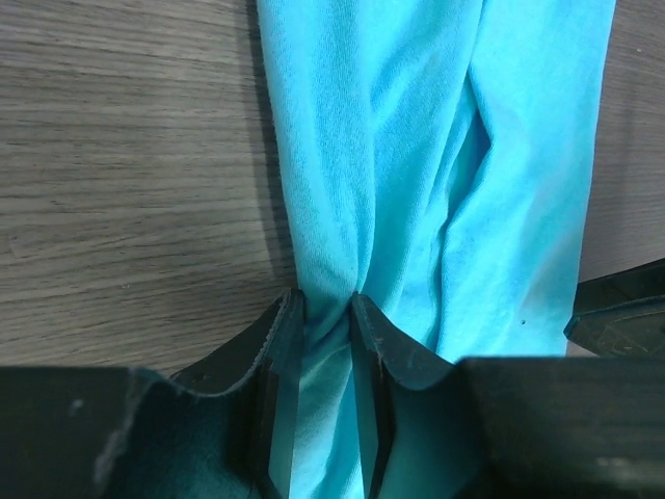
[request] How far is the spot at pixel (245, 143) from where the picture was taken (meters)?
[reply] ~0.138 metres
[request] How far is the spot at pixel (109, 221) from where the picture was taken (meters)?
[reply] ~0.121 metres
[request] How far is the spot at pixel (354, 253) from where the picture was taken (meters)?
[reply] ~0.151 metres
